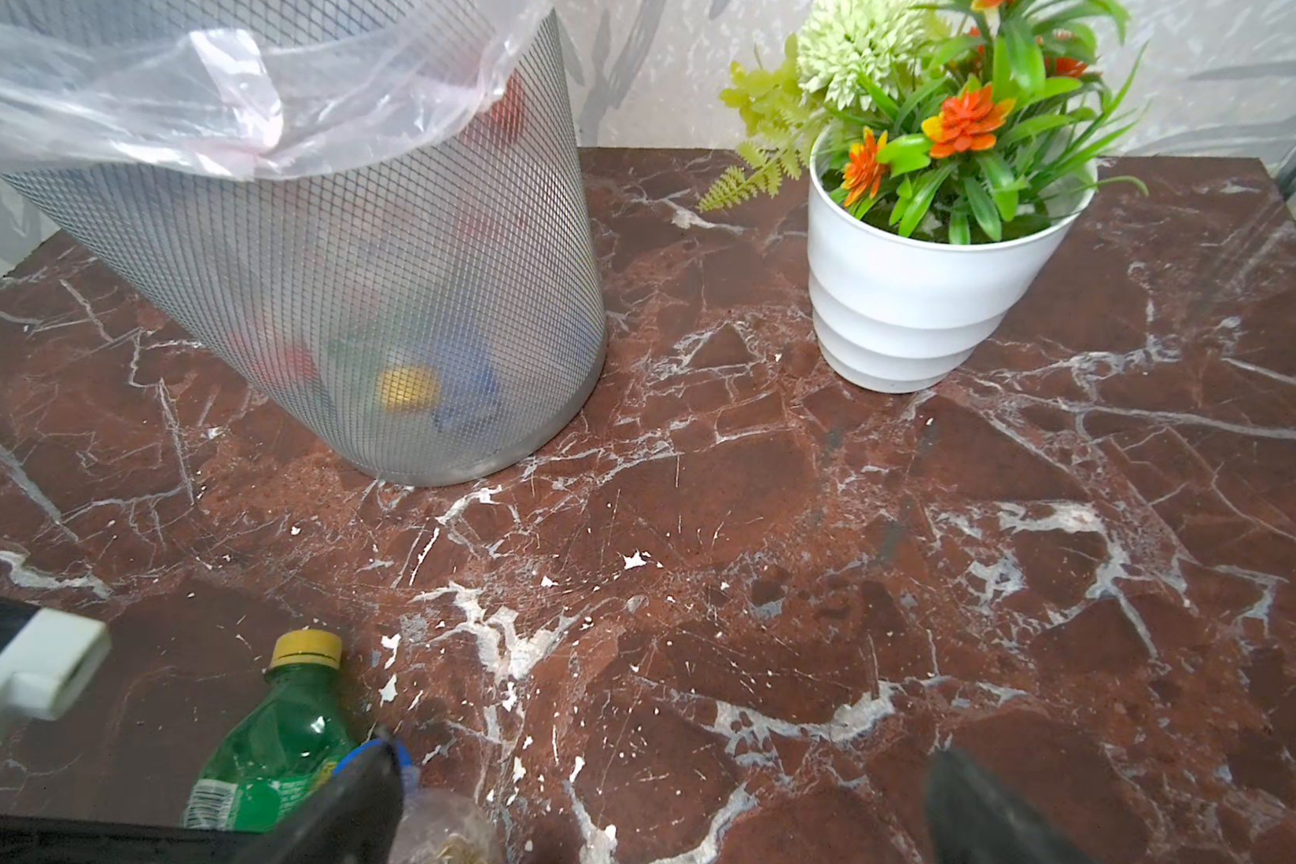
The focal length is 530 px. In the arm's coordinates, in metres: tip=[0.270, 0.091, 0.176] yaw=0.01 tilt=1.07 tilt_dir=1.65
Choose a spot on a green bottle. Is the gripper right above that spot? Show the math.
Green bottle: at (279, 753)
Where the gripper would land: (701, 821)
Gap right in the image ≈ -0.180 m
Gap up in the image ≈ 0.025 m
Image right, in the arm's axes = (cos(yaw), sin(yaw)) = (cos(0.01), sin(0.01)) = (1.000, 0.010)
Image up, in the arm's axes = (-sin(yaw), cos(yaw)) = (-0.010, 1.000)
Move = gap right * image right + gap up * image up = -0.180 * (1.000, 0.010) + 0.025 * (-0.010, 1.000) = (-0.180, 0.023) m
New position = tip + move = (0.270, 0.091) + (-0.180, 0.023) = (0.090, 0.114) m
Distance to move = sqrt((-0.180)^2 + 0.023^2) = 0.181 m
Lined up (within 0.02 m)? 0.181 >= 0.02, so no
